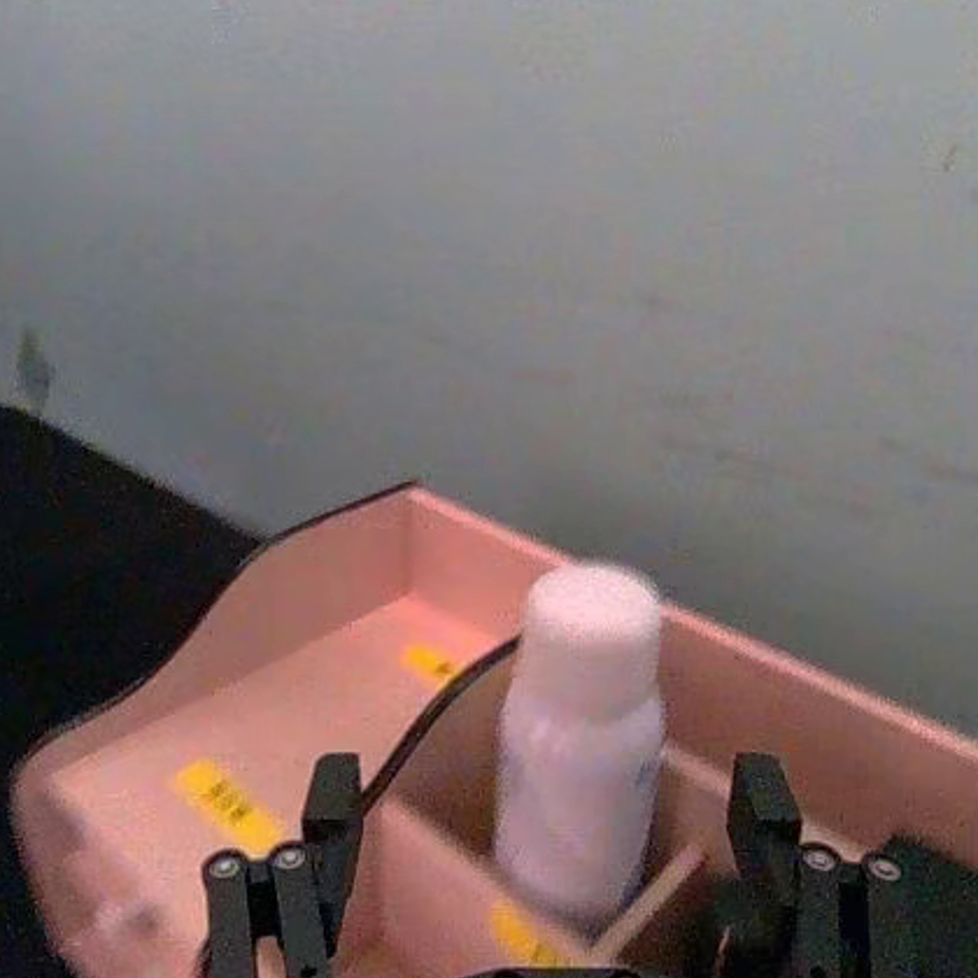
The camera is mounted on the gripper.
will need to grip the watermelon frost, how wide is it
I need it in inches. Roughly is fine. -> approximately 2 in
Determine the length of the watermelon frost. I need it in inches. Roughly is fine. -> approximately 4 in
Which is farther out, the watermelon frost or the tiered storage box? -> the tiered storage box
